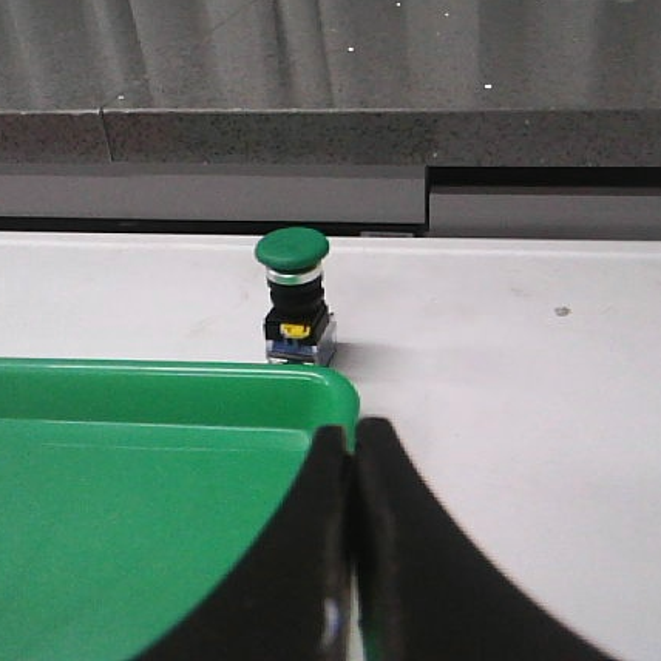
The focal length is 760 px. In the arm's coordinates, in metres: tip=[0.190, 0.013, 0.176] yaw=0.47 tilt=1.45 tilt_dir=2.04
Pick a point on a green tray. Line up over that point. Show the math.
Green tray: at (53, 507)
Where the gripper would land: below the picture
Offset right in the picture ≈ -0.141 m
Offset up in the picture ≈ 0.164 m
Picture right, in the arm's axes = (cos(yaw), sin(yaw)) = (cos(0.47), sin(0.47)) = (0.892, 0.453)
Picture up, in the arm's axes = (-sin(yaw), cos(yaw)) = (-0.453, 0.892)
Move = offset right * picture right + offset up * picture up = -0.141 * (0.892, 0.453) + 0.164 * (-0.453, 0.892) = (-0.200, 0.082) m
Target = tip + move = (0.190, 0.013) + (-0.200, 0.082) = (-0.010, 0.095) m
Length of the move = sqrt((-0.200)^2 + 0.082^2) = 0.216 m
Lined up before the move (within 0.02 m)? 0.216 >= 0.02, so no
